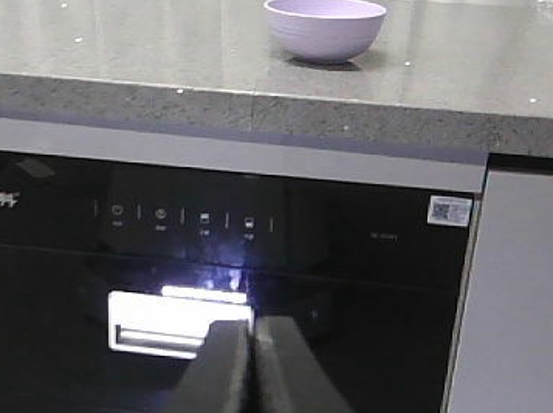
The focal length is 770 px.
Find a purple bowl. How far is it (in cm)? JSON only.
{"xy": [319, 28], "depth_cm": 79.0}
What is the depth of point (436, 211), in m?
0.76
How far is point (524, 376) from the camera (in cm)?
81.7
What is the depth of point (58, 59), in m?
0.81
